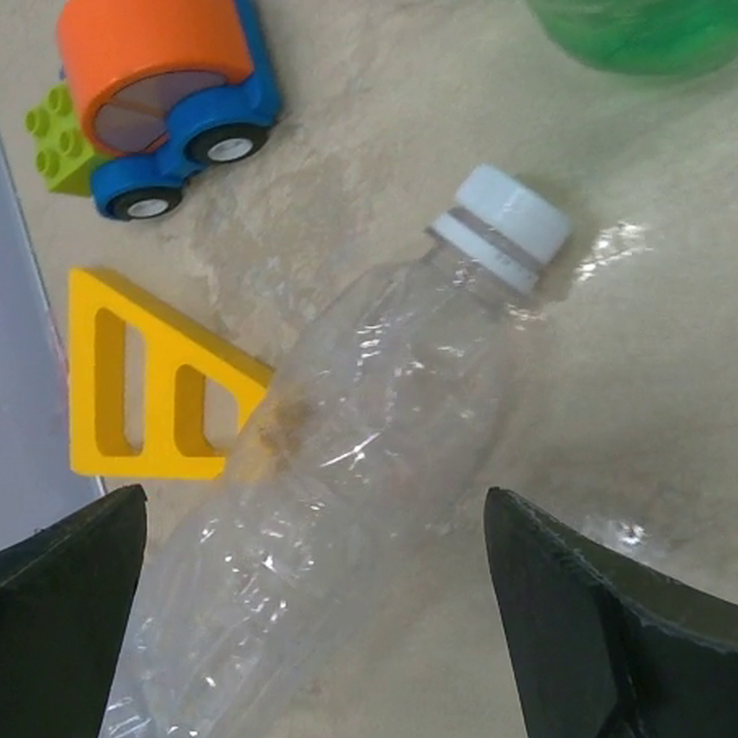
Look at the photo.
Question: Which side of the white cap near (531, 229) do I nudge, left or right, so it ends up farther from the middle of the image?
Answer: left

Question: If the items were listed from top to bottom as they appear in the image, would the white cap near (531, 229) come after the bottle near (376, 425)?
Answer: no

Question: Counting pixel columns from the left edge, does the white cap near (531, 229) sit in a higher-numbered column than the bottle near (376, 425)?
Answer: yes

